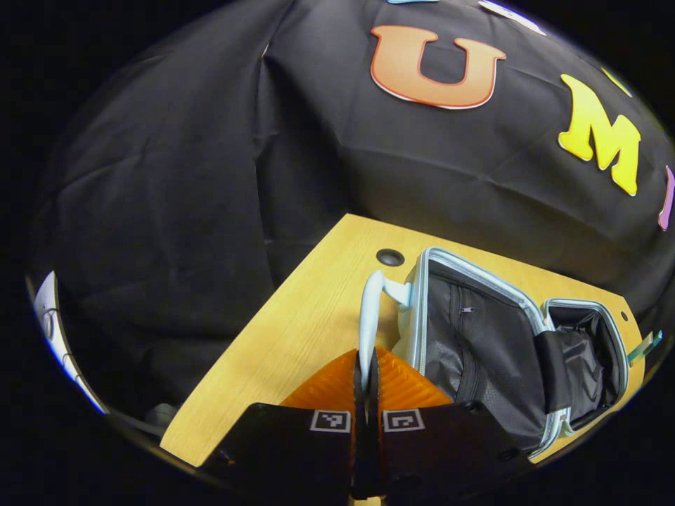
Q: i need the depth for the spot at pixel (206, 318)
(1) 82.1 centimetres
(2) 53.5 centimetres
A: 2
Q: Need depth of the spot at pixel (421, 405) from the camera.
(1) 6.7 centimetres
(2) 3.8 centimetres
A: 1
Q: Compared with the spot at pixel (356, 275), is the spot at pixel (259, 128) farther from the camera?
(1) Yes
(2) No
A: 1
